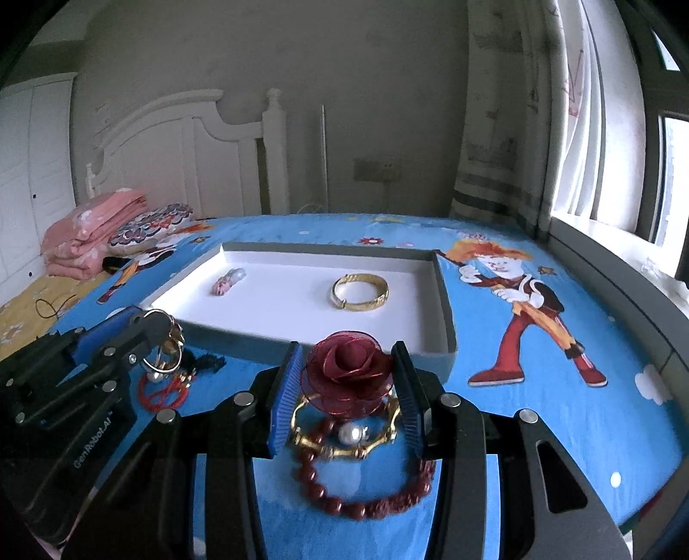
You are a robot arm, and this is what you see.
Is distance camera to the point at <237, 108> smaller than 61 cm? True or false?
false
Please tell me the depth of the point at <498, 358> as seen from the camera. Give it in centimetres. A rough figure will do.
approximately 19 cm
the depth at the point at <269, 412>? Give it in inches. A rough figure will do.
approximately 3 in
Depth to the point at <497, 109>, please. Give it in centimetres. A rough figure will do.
approximately 52 cm
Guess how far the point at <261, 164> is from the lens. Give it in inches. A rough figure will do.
approximately 38 in
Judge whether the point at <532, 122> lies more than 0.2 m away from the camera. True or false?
true
